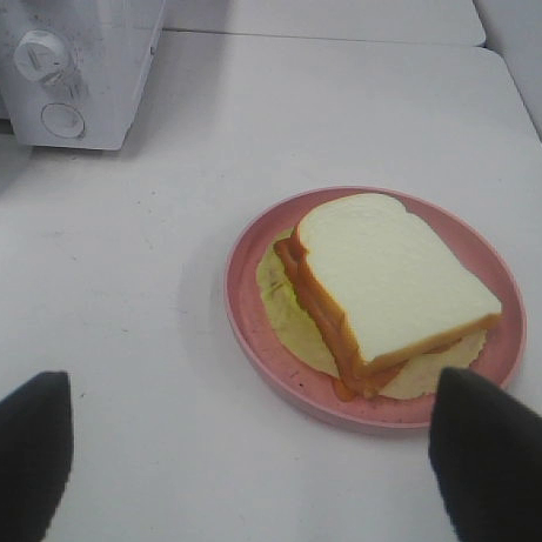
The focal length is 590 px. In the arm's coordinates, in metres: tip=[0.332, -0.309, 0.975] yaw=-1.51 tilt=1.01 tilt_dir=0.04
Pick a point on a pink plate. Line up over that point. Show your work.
Pink plate: at (255, 308)
Where the gripper would land: below the image
Error right in the image ≈ 0.017 m
Error up in the image ≈ 0.173 m
Image right, in the arm's axes = (cos(yaw), sin(yaw)) = (cos(-1.51), sin(-1.51)) = (0.061, -0.998)
Image up, in the arm's axes = (-sin(yaw), cos(yaw)) = (0.998, 0.061)
Move = error right * image right + error up * image up = 0.017 * (0.061, -0.998) + 0.173 * (0.998, 0.061) = (0.174, -0.006) m
New position = tip + move = (0.332, -0.309) + (0.174, -0.006) = (0.506, -0.315) m
Distance to move = sqrt(0.174^2 + (-0.006)^2) = 0.174 m
Lined up already (within 0.02 m)? 0.174 >= 0.02, so no
